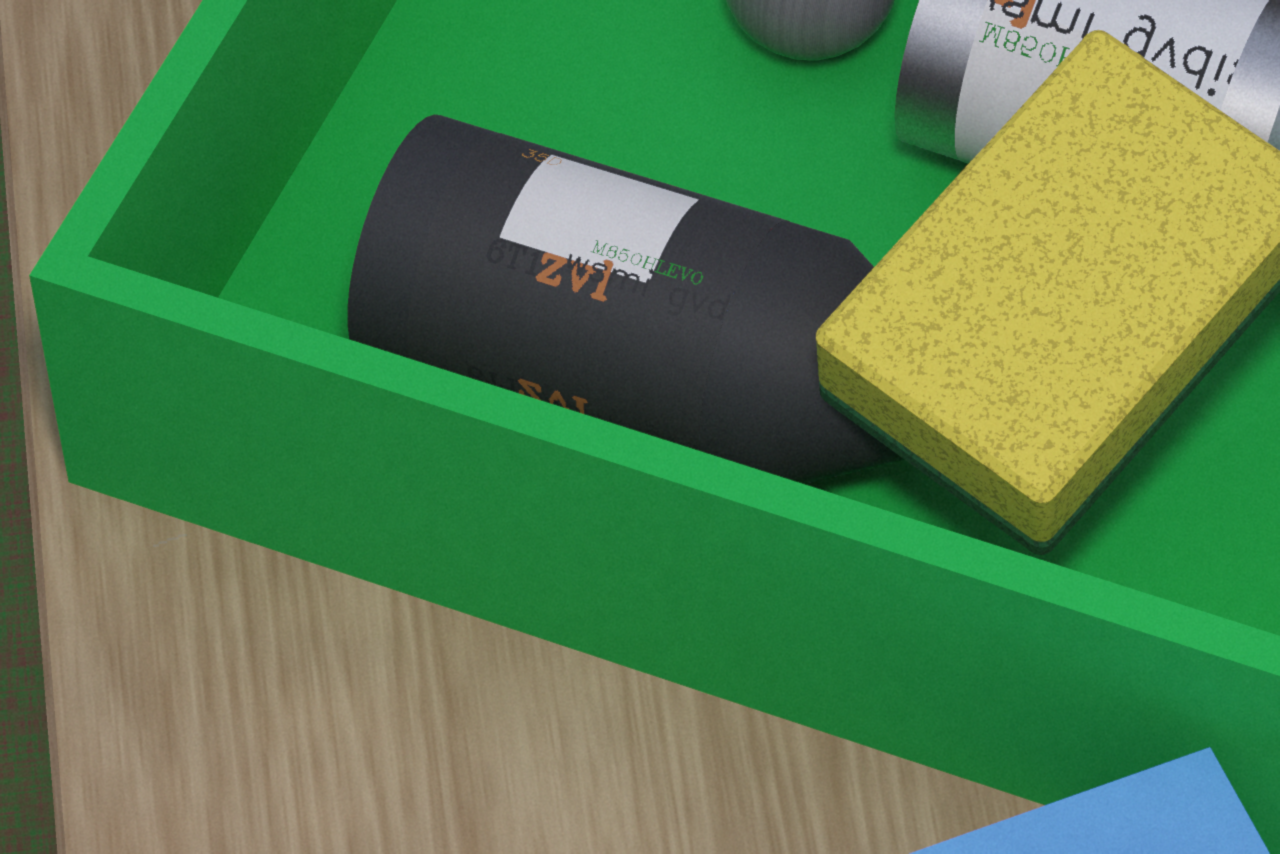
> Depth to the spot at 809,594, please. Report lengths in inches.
46.2in.
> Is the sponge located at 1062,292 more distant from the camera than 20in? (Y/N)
Y.
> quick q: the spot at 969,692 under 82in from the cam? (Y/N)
Y.
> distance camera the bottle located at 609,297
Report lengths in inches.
47.9in.
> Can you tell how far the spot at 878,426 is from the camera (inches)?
47.0in.
